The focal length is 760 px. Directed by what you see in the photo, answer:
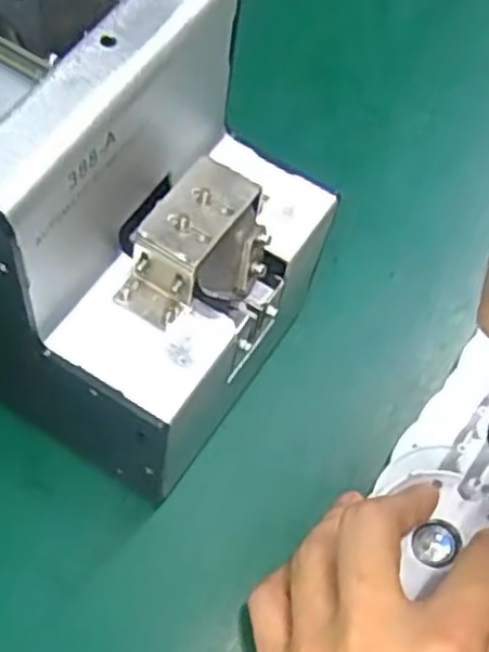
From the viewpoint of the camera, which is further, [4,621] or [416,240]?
[416,240]

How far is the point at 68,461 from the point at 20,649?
8.2cm

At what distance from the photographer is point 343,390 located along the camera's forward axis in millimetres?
372

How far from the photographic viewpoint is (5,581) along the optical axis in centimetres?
29.5

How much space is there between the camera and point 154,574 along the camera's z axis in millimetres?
307

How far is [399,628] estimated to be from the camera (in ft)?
0.761

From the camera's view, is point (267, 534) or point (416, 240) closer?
point (267, 534)

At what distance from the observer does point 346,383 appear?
374mm

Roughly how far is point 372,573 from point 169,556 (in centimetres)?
10.1

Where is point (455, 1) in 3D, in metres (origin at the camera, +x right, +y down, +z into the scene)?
(0.123, -0.184, 0.521)

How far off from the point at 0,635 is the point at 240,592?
101 millimetres

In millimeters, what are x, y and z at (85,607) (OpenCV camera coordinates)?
(-66, 115, 294)

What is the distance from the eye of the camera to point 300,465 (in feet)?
1.138

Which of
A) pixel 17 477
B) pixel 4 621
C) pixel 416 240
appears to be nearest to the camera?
pixel 4 621

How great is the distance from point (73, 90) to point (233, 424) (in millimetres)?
164

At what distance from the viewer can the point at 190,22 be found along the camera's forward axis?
0.268m

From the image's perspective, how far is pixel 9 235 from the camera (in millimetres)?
223

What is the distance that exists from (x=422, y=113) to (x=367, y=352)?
16.7 cm

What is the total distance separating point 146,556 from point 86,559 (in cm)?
2.6

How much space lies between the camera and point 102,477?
32.4cm

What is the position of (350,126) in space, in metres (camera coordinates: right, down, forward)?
(0.057, -0.105, 0.468)

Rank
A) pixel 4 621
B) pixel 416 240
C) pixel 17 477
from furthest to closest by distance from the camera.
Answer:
pixel 416 240, pixel 17 477, pixel 4 621

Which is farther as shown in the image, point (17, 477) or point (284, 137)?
point (284, 137)
